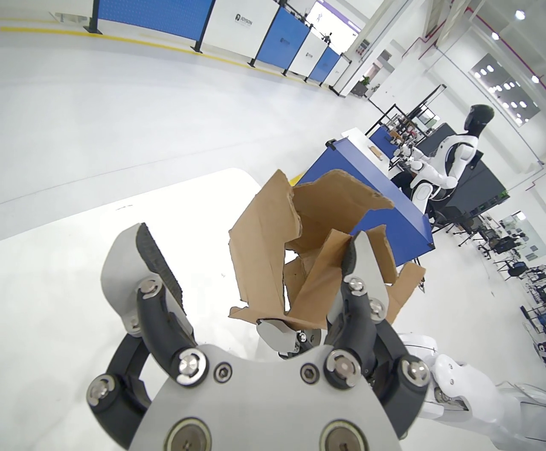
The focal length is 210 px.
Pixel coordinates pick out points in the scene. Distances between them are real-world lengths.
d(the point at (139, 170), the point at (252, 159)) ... 4 feet
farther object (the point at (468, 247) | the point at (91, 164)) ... the point at (468, 247)
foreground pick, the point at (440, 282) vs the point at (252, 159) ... the point at (252, 159)
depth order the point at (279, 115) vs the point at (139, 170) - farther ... the point at (279, 115)
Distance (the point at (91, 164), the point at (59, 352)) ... 4 feet
